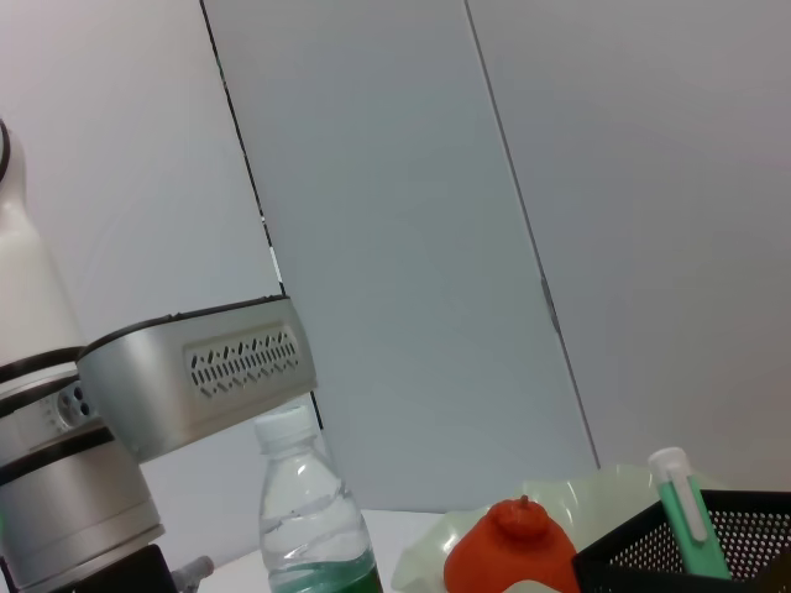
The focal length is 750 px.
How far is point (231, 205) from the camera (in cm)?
94.2
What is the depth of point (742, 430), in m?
0.542
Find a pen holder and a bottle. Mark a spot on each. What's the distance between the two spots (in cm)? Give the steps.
Pen holder: at (759, 549), depth ≈ 29.3 cm
Bottle: at (317, 550), depth ≈ 40.8 cm
Difference in the image plane ≈ 18.9 cm
Depth difference = 40.8 − 29.3 = 11.5 cm
Distance = √(difference in the image plane² + depth difference²) = √(18.9² + 11.5²) = 22.1 cm
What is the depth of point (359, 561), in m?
0.414
